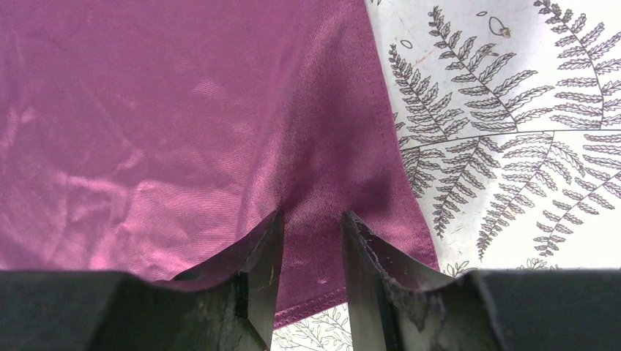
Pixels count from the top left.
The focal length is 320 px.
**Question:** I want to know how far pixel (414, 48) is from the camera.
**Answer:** 5.0 in

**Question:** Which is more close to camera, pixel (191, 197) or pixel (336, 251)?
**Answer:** pixel (336, 251)

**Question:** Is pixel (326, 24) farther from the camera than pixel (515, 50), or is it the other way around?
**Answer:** pixel (326, 24)

